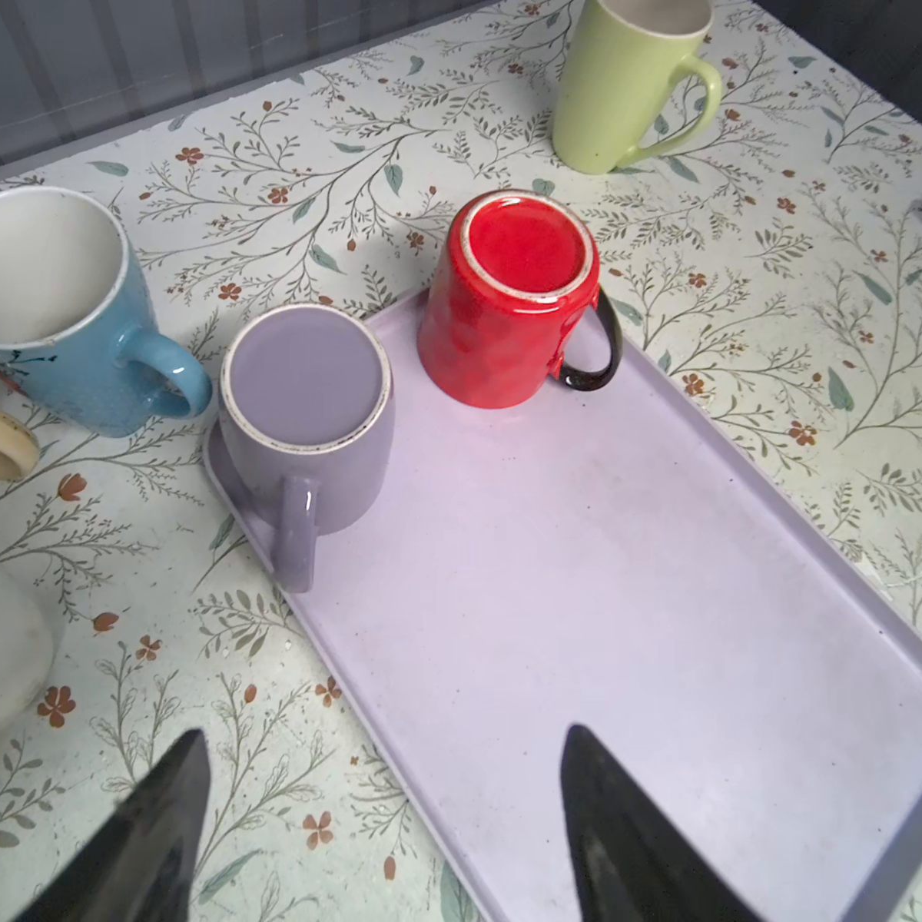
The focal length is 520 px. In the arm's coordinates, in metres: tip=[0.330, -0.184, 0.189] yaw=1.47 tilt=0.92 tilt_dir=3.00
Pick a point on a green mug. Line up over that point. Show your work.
Green mug: at (637, 40)
Spot straight below the gripper: (360, 743)
Offset right in the picture ≈ 0.171 m
Offset up in the picture ≈ 0.370 m
Picture right, in the arm's axes = (cos(yaw), sin(yaw)) = (cos(1.47), sin(1.47)) = (0.101, 0.995)
Picture up, in the arm's axes = (-sin(yaw), cos(yaw)) = (-0.995, 0.101)
Move = offset right * picture right + offset up * picture up = 0.171 * (0.101, 0.995) + 0.370 * (-0.995, 0.101) = (-0.351, 0.208) m
New position = tip + move = (0.330, -0.184) + (-0.351, 0.208) = (-0.021, 0.024) m
Length of the move = sqrt((-0.351)^2 + 0.208^2) = 0.408 m
Lined up before the move (within 0.02 m)? 0.408 >= 0.02, so no
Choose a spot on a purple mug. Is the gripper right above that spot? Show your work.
Purple mug: at (303, 373)
Spot straight below the gripper: (360, 743)
Offset right in the picture ≈ -0.028 m
Offset up in the picture ≈ 0.137 m
Picture right, in the arm's axes = (cos(yaw), sin(yaw)) = (cos(1.47), sin(1.47)) = (0.101, 0.995)
Picture up, in the arm's axes = (-sin(yaw), cos(yaw)) = (-0.995, 0.101)
Move = offset right * picture right + offset up * picture up = -0.028 * (0.101, 0.995) + 0.137 * (-0.995, 0.101) = (-0.139, -0.014) m
New position = tip + move = (0.330, -0.184) + (-0.139, -0.014) = (0.191, -0.198) m
Length of the move = sqrt((-0.139)^2 + (-0.014)^2) = 0.140 m
Lined up (within 0.02 m)? 0.140 >= 0.02, so no
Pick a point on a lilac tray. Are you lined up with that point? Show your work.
Lilac tray: at (580, 568)
Spot straight below the gripper: (360, 743)
Offset right in the picture ≈ 0.123 m
Offset up in the picture ≈ 0.081 m
Picture right, in the arm's axes = (cos(yaw), sin(yaw)) = (cos(1.47), sin(1.47)) = (0.101, 0.995)
Picture up, in the arm's axes = (-sin(yaw), cos(yaw)) = (-0.995, 0.101)
Move = offset right * picture right + offset up * picture up = 0.123 * (0.101, 0.995) + 0.081 * (-0.995, 0.101) = (-0.068, 0.131) m
New position = tip + move = (0.330, -0.184) + (-0.068, 0.131) = (0.262, -0.053) m
Length of the move = sqrt((-0.068)^2 + 0.131^2) = 0.148 m
Lined up (within 0.02 m)? 0.148 >= 0.02, so no
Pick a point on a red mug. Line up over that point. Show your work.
Red mug: at (514, 290)
Spot straight below the gripper: (360, 743)
Offset right in the picture ≈ 0.073 m
Offset up in the picture ≈ 0.186 m
Picture right, in the arm's axes = (cos(yaw), sin(yaw)) = (cos(1.47), sin(1.47)) = (0.101, 0.995)
Picture up, in the arm's axes = (-sin(yaw), cos(yaw)) = (-0.995, 0.101)
Move = offset right * picture right + offset up * picture up = 0.073 * (0.101, 0.995) + 0.186 * (-0.995, 0.101) = (-0.178, 0.091) m
New position = tip + move = (0.330, -0.184) + (-0.178, 0.091) = (0.152, -0.093) m
Length of the move = sqrt((-0.178)^2 + 0.091^2) = 0.200 m
Lined up before the move (within 0.02 m)? 0.200 >= 0.02, so no
